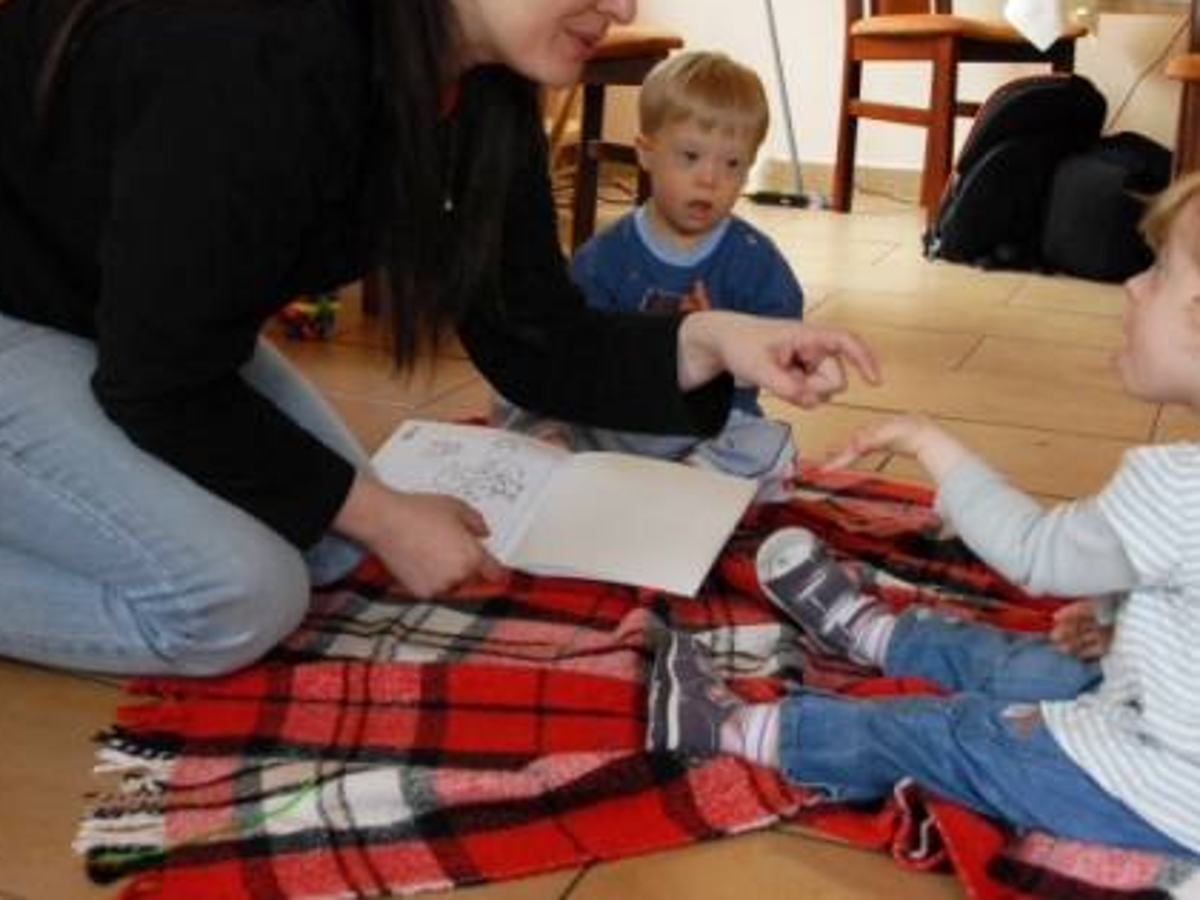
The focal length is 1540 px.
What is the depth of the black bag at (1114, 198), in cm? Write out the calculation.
Endpoints: (1115, 133), (1115, 283)
Real size ≈ 32.5 cm
Size in pixels = 283 - 133 = 150 px
Distance from the camera = focal length × real size / size in pixels = 1540 × 32.5 / 150 = 333.7 cm
